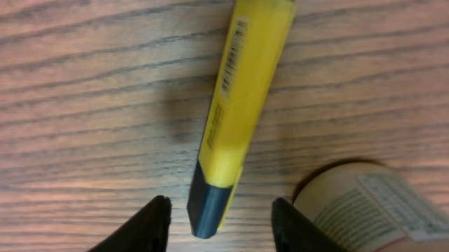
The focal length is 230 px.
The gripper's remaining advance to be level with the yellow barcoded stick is 0.008 meters.
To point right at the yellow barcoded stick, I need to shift 0.013 meters to the right and 0.073 meters up.
